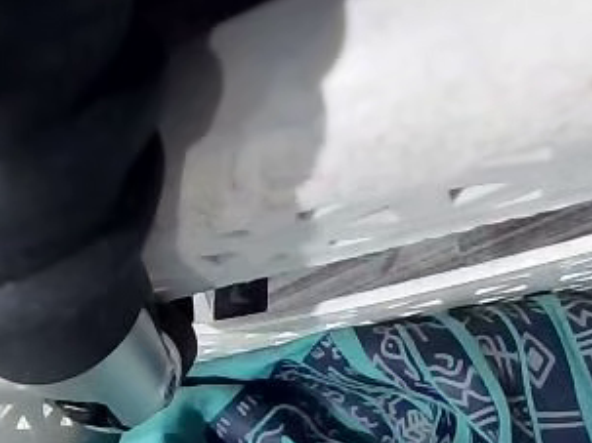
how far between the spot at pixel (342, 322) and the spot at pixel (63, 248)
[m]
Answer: about 0.110 m
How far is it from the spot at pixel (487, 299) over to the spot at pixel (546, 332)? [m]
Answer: about 0.016 m
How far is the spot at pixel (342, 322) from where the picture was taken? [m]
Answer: about 0.159 m
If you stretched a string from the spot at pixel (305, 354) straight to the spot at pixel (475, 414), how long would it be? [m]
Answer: about 0.049 m
